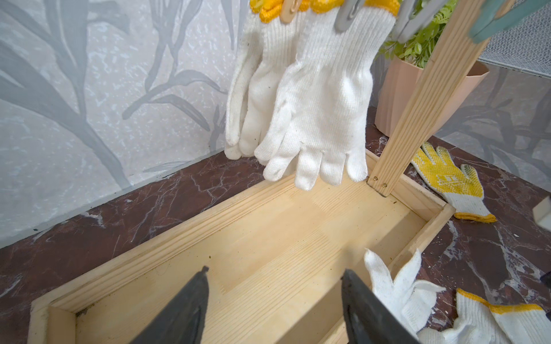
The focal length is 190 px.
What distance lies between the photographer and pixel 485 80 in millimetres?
498

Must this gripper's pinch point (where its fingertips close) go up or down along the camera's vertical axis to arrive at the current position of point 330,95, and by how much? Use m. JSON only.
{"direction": "up", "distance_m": 0.120}

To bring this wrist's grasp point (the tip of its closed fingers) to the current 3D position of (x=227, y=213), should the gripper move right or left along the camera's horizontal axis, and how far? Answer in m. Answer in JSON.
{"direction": "left", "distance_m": 0.079}

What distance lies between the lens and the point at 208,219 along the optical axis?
305 millimetres

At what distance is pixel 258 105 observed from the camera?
0.227 metres

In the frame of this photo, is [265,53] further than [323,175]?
No

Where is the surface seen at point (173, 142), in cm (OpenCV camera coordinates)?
(-23.0, -6.1, 44.1)

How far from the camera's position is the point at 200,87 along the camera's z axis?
0.416 metres

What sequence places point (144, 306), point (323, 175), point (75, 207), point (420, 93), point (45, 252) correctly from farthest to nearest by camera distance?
point (75, 207) > point (45, 252) > point (420, 93) > point (144, 306) > point (323, 175)

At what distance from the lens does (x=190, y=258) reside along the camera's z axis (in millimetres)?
307

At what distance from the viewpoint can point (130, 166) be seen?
1.336ft

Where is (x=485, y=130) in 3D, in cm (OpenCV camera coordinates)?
(58.5, -10.7, 53.4)

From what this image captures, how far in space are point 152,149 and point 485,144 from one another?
2.857 ft

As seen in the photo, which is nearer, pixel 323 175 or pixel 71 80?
pixel 323 175

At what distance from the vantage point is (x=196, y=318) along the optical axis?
82 millimetres

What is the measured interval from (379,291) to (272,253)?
0.155 m

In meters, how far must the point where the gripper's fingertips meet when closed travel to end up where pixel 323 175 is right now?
0.154

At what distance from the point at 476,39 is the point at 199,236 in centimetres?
43.6

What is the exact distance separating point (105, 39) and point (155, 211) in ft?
0.890

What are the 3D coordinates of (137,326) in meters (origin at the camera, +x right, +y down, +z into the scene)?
(-0.177, 0.188, 0.248)

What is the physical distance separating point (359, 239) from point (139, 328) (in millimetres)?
344

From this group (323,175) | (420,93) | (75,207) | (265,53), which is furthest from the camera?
(75,207)

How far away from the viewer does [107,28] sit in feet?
0.936

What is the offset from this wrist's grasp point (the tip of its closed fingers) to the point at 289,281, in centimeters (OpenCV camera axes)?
(2.3, 10.5, 19.4)

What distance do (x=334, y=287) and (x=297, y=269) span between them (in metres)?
0.057

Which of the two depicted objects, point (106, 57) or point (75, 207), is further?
point (75, 207)

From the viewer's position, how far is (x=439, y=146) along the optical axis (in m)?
0.526
